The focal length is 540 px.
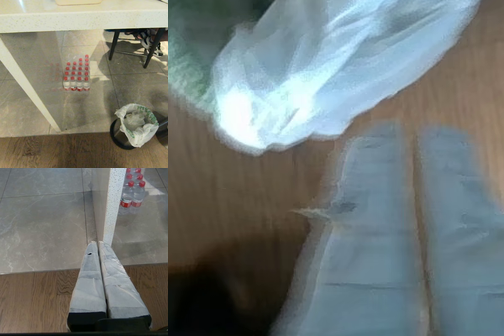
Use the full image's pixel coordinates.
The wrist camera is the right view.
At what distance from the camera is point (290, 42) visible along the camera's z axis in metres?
0.258

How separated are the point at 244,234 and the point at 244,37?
0.394 meters

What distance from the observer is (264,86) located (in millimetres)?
263

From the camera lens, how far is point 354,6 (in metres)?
0.243

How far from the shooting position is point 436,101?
21.57 inches

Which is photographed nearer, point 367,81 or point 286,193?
point 367,81

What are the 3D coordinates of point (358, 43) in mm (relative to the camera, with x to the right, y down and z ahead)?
(11, -58, 253)

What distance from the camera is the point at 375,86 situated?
0.270 meters

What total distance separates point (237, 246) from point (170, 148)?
13.7cm

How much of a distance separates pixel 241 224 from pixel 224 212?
0.024 metres

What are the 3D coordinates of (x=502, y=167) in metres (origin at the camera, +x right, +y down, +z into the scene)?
(0.174, 0.000, 0.557)

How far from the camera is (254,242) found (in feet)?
2.092

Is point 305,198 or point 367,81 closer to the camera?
point 367,81

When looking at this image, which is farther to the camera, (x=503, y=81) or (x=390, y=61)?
(x=503, y=81)

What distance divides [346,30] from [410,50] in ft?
0.109

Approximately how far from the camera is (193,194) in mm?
636

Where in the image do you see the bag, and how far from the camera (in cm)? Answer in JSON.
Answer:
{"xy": [327, 34], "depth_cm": 25.0}

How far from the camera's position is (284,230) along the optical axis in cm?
62.4
